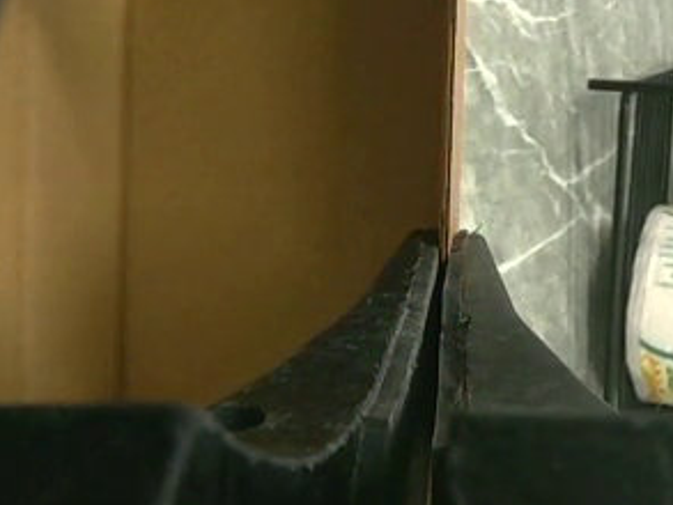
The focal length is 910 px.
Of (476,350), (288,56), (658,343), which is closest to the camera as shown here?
(476,350)

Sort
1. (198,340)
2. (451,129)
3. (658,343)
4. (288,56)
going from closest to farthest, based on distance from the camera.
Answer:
(451,129), (288,56), (198,340), (658,343)

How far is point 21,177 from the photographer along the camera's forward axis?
0.586 ft

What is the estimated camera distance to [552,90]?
0.38 meters

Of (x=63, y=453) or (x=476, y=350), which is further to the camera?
(x=476, y=350)

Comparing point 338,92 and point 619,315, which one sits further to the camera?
point 619,315

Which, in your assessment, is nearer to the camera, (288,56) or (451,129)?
(451,129)

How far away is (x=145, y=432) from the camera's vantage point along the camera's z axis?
3.6 cm

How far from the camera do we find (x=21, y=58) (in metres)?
0.17

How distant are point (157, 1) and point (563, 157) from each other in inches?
10.07

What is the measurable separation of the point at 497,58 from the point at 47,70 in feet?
0.66

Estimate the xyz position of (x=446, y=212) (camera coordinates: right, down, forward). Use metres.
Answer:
(0.017, -0.006, 0.140)

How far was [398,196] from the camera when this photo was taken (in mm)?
154

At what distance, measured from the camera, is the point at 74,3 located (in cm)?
18.2

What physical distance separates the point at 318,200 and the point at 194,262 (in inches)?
1.32

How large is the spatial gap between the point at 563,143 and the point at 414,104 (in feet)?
0.87

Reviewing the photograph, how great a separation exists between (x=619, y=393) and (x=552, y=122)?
145 millimetres

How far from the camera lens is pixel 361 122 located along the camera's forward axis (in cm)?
15.8

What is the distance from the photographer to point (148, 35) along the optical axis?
187 mm

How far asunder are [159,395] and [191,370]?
0.01 meters

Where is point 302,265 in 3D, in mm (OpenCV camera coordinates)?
(-6, 2, 169)

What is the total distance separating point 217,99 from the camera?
0.18 meters

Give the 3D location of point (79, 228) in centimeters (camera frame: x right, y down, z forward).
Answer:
(-5.0, -0.5, 18.9)
